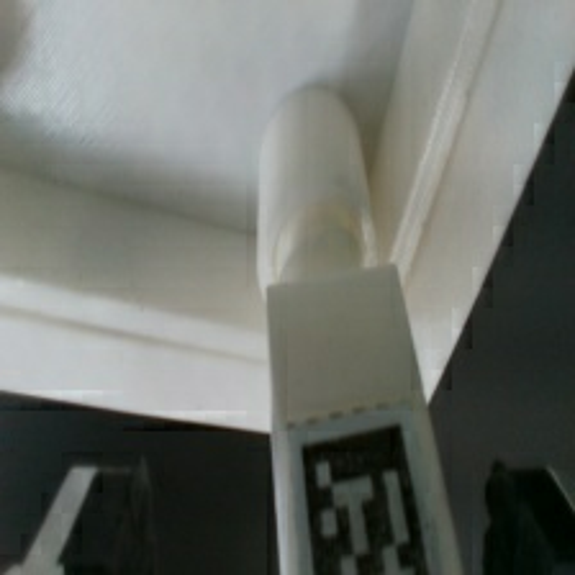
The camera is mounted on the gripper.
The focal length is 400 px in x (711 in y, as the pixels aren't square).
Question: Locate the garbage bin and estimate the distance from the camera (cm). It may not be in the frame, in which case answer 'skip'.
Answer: skip

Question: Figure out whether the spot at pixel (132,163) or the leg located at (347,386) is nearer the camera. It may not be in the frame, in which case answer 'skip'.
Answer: the leg located at (347,386)

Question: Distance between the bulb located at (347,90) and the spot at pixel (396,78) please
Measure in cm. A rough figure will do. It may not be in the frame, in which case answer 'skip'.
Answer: skip

